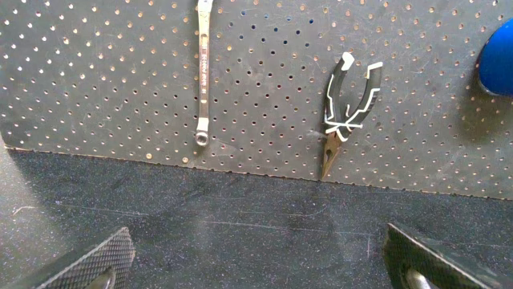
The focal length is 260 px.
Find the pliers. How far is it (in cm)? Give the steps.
Pixel: (341, 121)
Edges: (325, 110), (362, 124)
Span in pixels = √((362 − 325)² + (124 − 110)²) = 40 px
True span ≈ 4.7 cm
Depth = focal length × true span ÷ span in pixels = 260 × 4.7 ÷ 40 = 30.6 cm
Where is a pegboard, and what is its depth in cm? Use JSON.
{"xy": [98, 60], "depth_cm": 31.8}
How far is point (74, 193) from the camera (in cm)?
31.4
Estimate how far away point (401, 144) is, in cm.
35.3
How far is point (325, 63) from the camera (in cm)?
31.3
